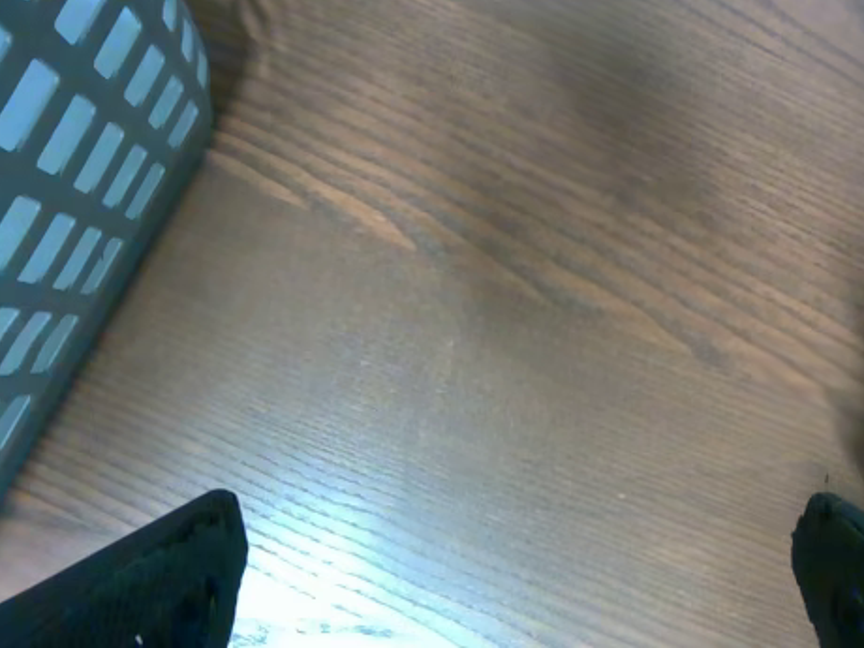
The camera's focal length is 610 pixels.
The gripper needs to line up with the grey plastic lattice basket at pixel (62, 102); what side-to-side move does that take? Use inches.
Estimate: 5.7 inches left.
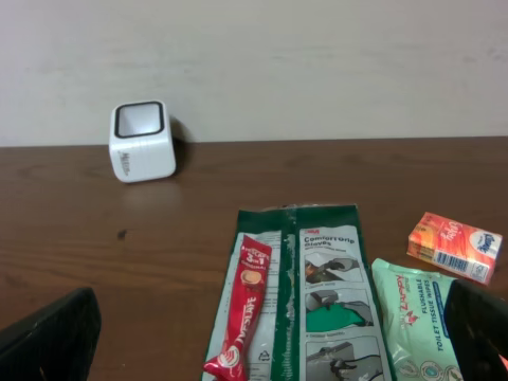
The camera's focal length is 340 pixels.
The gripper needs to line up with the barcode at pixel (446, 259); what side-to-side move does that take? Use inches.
Estimate: 6.7 inches right.
